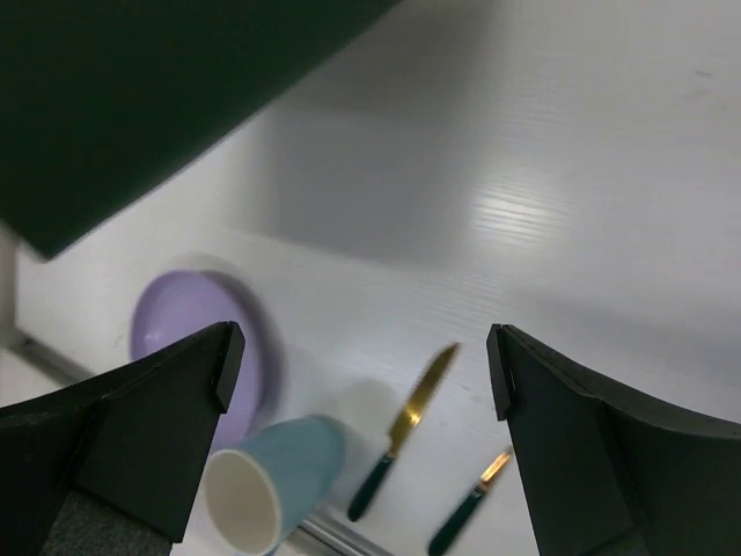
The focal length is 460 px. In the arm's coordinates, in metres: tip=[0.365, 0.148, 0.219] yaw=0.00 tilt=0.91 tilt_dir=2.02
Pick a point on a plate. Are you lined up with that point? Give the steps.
Plate: at (175, 326)
Where the gripper would land, going straight down: (511, 281)
Error right in the image: about -0.373 m
Error up in the image: about -0.068 m
Image right, in the arm's axes = (cos(yaw), sin(yaw)) = (cos(0.00), sin(0.00)) = (1.000, 0.000)
Image up, in the arm's axes = (-sin(yaw), cos(yaw)) = (0.000, 1.000)
Move = error right * image right + error up * image up = -0.373 * (1.000, 0.000) + (-0.068) * (0.000, 1.000) = (-0.373, -0.068) m
Target = tip + move = (0.365, 0.148) + (-0.373, -0.068) = (-0.008, 0.080) m
Distance to move = sqrt((-0.373)^2 + (-0.068)^2) = 0.379 m
Lined up (within 0.02 m)? 0.379 >= 0.02, so no
